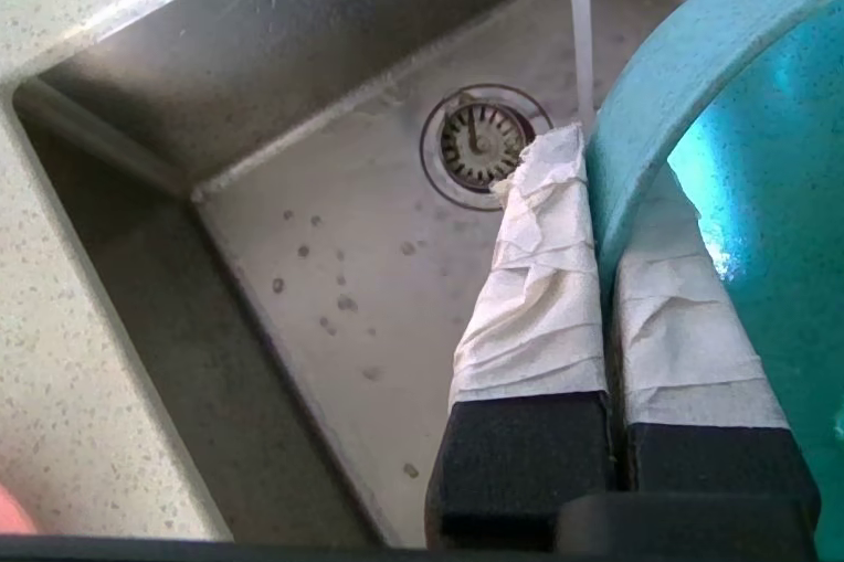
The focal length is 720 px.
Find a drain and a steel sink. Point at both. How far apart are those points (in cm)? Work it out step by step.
Drain: pixel (481, 144), depth ≈ 61.6 cm
Steel sink: pixel (362, 267), depth ≈ 58.2 cm
Gap across the image ≈ 13.9 cm
Depth gap = 61.6 − 58.2 = 3.4 cm
Distance = √(gap across the image² + depth gap²) = √(13.9² + 3.4²) = 14.3 cm
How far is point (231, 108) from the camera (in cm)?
54.9
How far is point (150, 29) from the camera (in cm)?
44.0
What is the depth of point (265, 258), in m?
0.58
